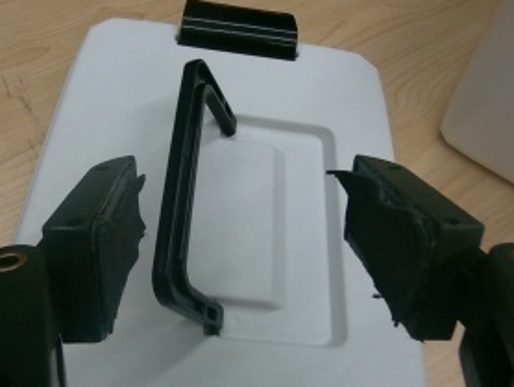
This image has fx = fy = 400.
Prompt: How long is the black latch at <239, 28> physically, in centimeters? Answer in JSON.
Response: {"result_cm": 6.7}

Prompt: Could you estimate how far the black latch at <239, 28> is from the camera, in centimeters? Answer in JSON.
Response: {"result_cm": 23.1}

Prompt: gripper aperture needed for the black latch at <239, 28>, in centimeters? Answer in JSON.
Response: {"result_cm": 2.8}

